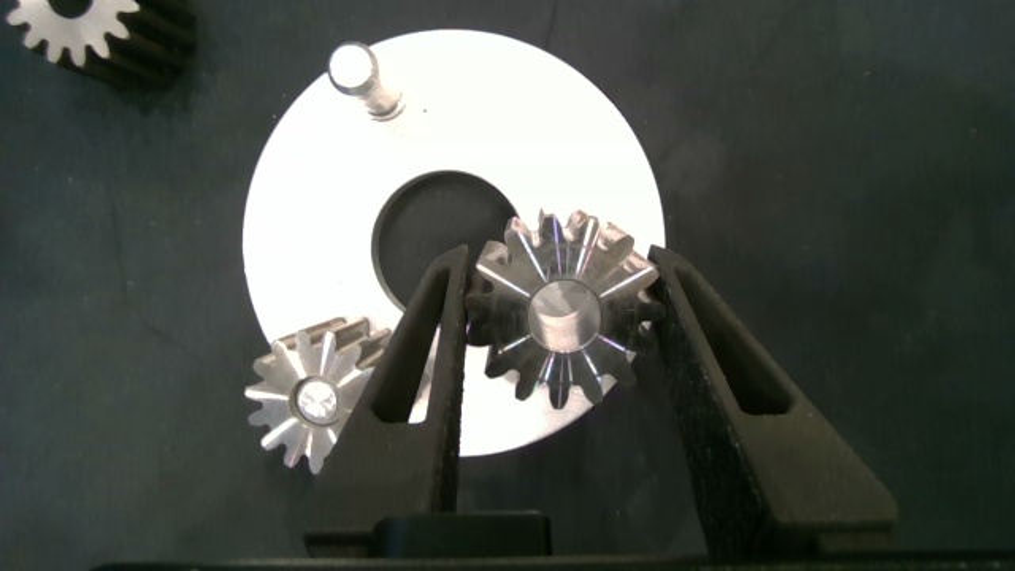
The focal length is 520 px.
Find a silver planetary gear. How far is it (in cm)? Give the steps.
Location: (559, 302)
Edges: (522, 398), (596, 219)
Span in the image = √((596 - 522)² + (398 - 219)²) = 194 px
True span ≈ 4.1 cm
Depth = focal length · true span / span in the image = 520 · 4.1 / 194 = 11.0 cm
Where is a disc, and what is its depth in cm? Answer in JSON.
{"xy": [505, 119], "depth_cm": 15.9}
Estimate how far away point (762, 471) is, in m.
0.07
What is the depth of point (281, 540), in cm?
18.7
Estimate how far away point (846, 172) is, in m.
0.16
